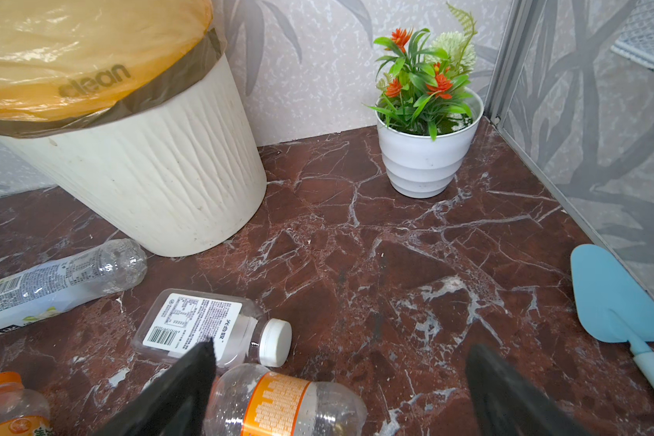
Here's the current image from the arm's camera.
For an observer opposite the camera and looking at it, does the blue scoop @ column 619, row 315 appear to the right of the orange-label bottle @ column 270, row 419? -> No
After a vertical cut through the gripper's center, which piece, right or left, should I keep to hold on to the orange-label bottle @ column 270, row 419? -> Left
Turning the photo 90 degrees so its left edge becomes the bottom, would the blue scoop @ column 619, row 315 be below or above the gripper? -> Above
